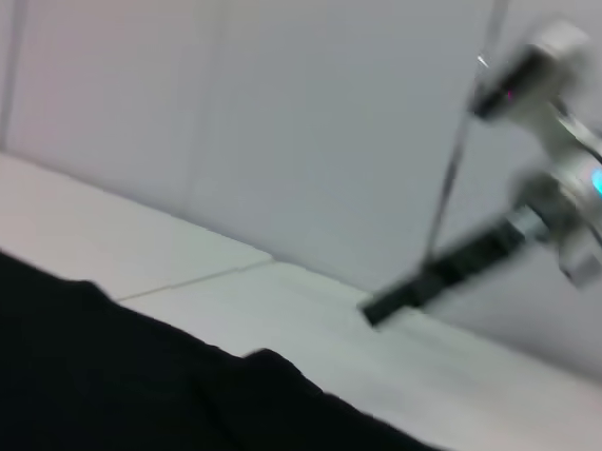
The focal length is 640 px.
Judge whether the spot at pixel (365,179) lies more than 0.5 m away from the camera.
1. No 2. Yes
2. Yes

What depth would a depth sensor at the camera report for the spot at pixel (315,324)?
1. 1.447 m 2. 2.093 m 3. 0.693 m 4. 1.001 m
3. 0.693 m

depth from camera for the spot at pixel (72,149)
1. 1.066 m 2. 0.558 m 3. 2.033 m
1. 1.066 m

